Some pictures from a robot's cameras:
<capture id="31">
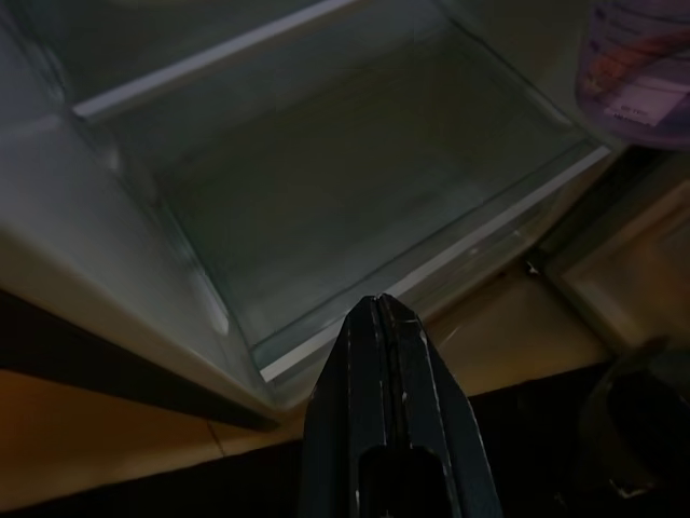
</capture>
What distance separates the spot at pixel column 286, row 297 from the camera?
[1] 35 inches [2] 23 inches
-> [2] 23 inches
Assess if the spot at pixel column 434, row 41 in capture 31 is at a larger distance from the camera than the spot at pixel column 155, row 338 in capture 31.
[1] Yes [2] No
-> [1] Yes
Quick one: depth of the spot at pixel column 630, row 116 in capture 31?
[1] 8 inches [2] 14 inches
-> [1] 8 inches
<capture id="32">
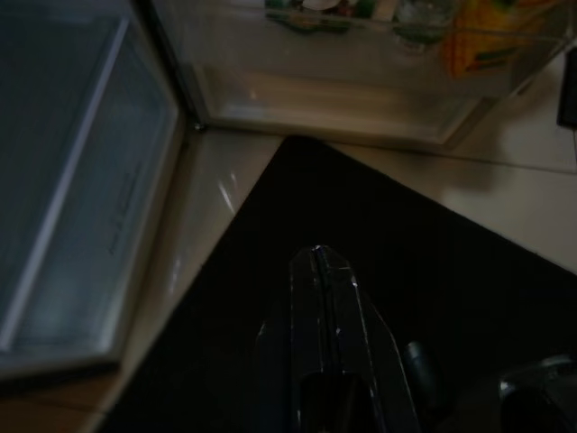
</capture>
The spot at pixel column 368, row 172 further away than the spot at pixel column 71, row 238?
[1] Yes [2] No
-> [1] Yes
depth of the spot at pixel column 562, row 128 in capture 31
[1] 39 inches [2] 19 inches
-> [2] 19 inches
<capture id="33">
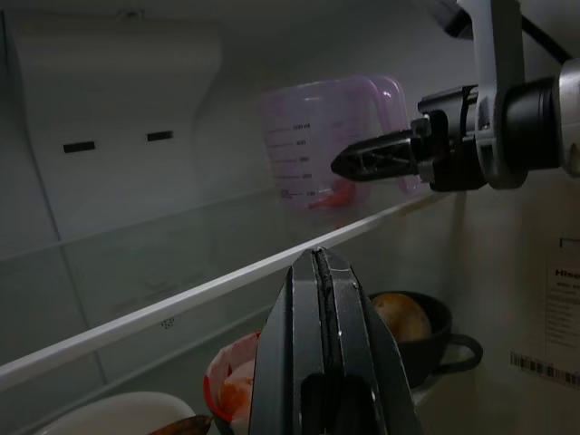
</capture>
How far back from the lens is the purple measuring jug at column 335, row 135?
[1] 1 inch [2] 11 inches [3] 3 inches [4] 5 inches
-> [2] 11 inches
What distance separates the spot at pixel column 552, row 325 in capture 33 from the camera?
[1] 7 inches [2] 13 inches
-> [2] 13 inches
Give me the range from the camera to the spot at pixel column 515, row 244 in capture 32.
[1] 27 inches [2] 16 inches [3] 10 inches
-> [1] 27 inches
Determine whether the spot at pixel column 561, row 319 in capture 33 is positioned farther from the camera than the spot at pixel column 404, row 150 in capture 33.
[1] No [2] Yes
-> [2] Yes
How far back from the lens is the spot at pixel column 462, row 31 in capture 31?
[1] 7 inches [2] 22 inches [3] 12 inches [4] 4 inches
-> [2] 22 inches
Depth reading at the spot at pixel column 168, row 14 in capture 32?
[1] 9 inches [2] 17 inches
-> [2] 17 inches
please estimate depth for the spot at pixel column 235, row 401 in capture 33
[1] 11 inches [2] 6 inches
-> [1] 11 inches
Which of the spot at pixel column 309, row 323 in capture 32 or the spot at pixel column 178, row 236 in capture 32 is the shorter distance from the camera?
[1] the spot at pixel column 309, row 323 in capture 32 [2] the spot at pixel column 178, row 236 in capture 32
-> [1] the spot at pixel column 309, row 323 in capture 32
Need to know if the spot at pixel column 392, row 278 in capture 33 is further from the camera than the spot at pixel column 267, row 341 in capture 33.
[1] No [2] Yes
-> [2] Yes
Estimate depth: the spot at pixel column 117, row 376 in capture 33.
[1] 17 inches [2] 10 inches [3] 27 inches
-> [1] 17 inches
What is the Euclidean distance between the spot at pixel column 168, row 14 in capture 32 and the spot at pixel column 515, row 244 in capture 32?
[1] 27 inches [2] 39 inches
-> [1] 27 inches
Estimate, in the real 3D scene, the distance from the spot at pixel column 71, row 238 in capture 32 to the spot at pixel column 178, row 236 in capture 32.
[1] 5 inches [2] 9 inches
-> [2] 9 inches
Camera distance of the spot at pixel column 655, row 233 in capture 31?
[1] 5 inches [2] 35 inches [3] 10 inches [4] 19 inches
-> [4] 19 inches
